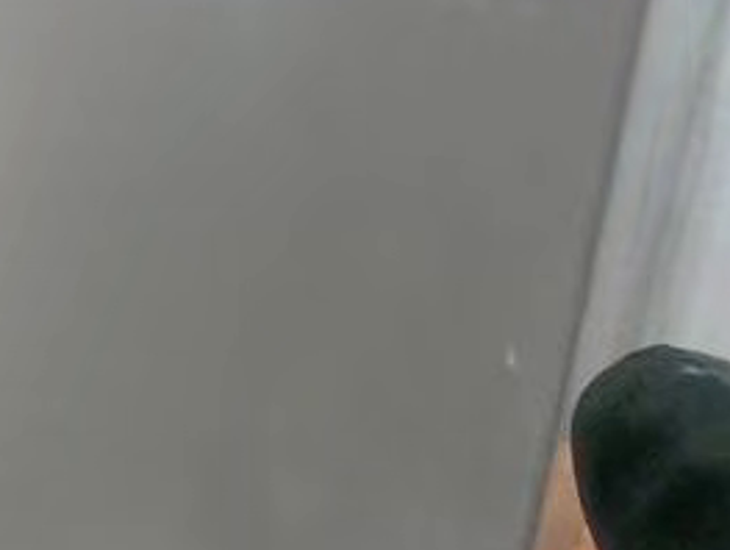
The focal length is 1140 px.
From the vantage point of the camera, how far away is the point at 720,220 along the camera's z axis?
0.893m

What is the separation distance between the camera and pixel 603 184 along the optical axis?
1.337 ft

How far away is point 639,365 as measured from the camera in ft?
0.349

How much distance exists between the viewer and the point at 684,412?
0.095m

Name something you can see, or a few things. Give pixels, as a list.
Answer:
- fridge door [106,256]

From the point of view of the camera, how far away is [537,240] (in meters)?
0.410

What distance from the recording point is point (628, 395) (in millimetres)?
103

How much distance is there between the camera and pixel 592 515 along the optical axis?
106 mm

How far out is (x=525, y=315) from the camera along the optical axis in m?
0.428
